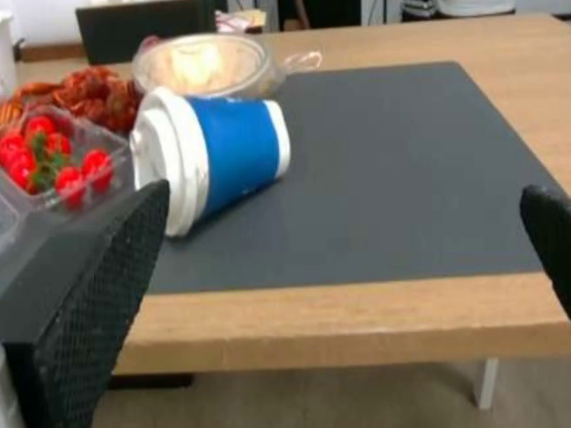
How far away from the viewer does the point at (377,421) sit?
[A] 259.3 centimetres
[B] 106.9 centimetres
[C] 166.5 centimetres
B
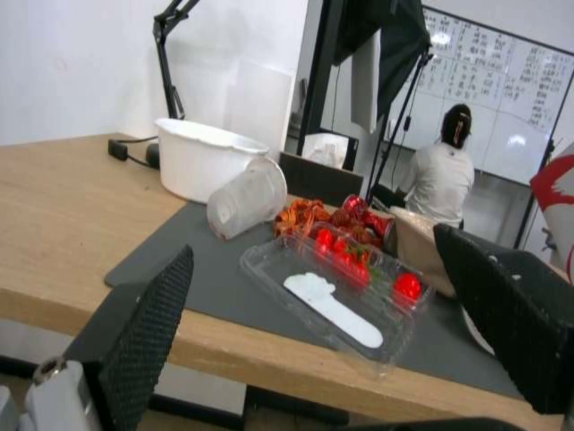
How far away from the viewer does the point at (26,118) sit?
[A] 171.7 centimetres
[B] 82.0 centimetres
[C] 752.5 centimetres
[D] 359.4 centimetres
B
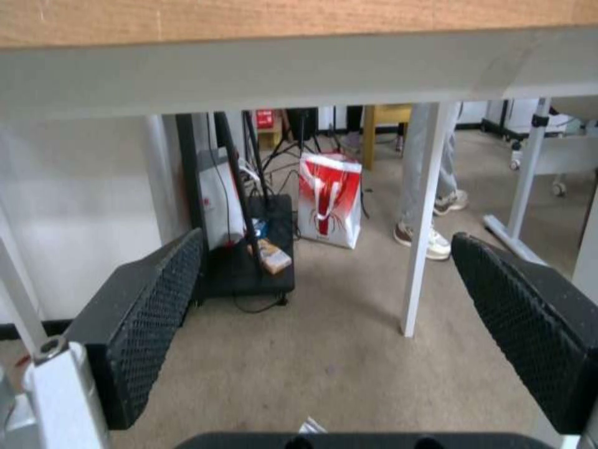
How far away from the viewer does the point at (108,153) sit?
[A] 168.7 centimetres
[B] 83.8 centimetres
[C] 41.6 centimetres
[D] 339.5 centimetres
B
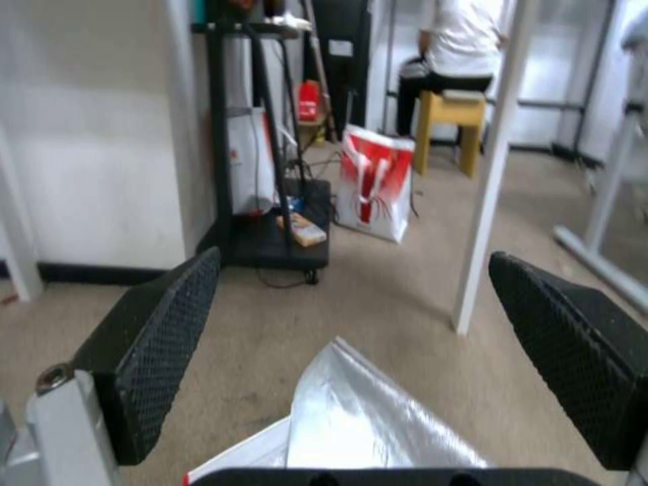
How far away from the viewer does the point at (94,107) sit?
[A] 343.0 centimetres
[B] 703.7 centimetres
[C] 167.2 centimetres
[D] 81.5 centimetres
D
